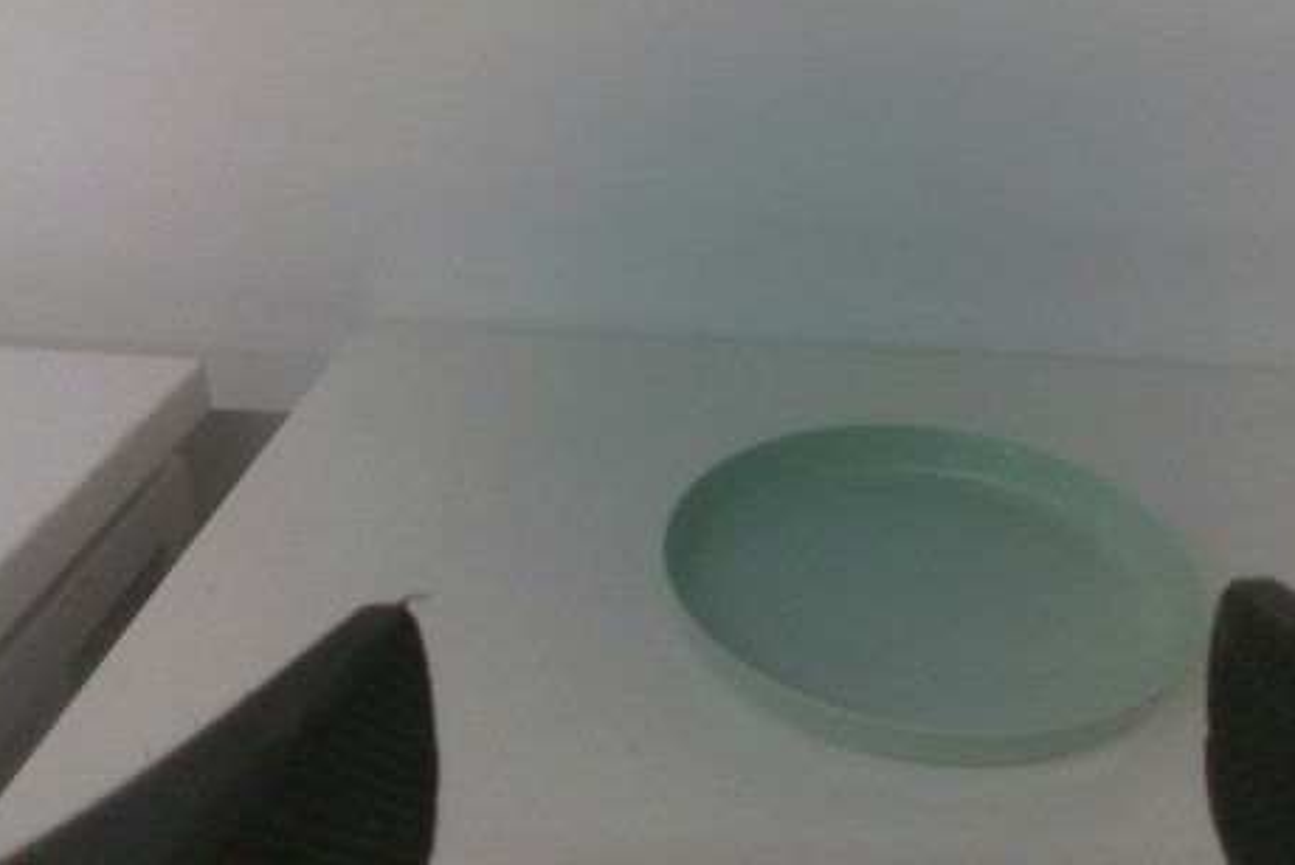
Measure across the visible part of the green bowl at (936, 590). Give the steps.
Actual size ≈ 18.9 cm
Opposite edges: (677, 595), (1203, 595)
Size in pixels = 1203 - 677 = 526 px
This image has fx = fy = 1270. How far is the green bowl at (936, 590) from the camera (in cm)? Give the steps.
Distance from the camera = focal length * actual size / size in pixels = 1270 * 18.9 / 526 = 45.6 cm
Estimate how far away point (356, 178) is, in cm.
62.6
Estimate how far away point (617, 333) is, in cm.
66.1
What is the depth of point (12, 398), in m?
0.566
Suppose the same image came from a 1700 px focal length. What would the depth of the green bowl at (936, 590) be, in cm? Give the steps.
Distance from the camera = focal length * actual size / size in pixels = 1700 * 18.9 / 526 = 61.1 cm
